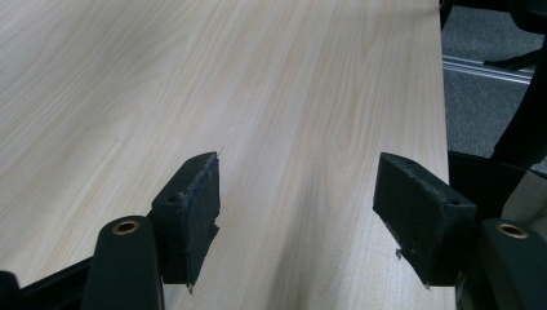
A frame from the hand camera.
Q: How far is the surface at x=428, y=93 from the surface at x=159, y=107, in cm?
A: My estimate is 22 centimeters.
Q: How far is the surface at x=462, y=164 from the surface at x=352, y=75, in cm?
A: My estimate is 19 centimeters.
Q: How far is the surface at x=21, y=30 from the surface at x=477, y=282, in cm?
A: My estimate is 40 centimeters.
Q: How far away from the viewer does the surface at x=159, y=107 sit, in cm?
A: I'd say 22 centimeters.
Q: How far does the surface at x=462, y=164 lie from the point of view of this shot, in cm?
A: It's 33 centimeters away.
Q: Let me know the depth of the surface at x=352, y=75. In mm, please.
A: Around 238 millimeters.
